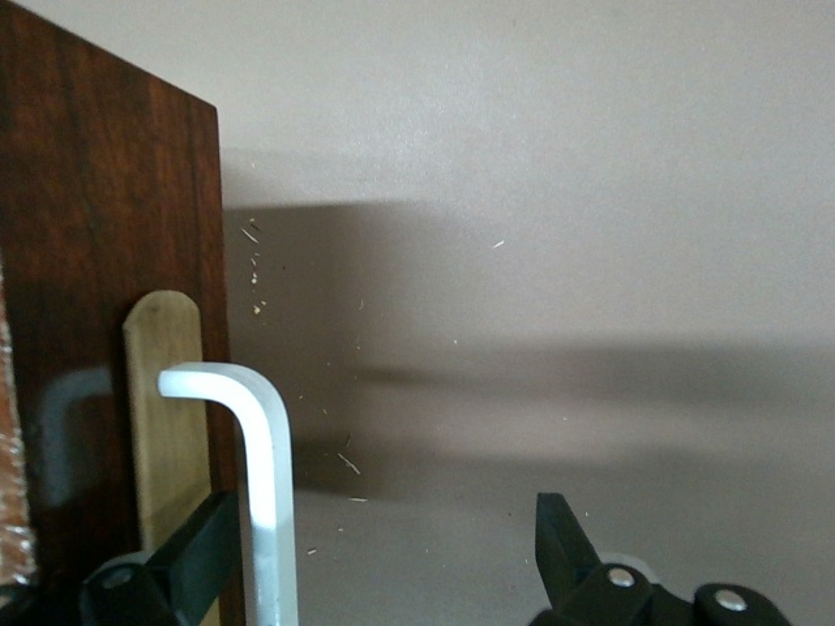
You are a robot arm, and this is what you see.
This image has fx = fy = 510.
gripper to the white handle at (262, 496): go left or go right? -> I'd say left.
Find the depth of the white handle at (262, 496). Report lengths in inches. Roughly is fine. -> Roughly 5 inches from the viewpoint.
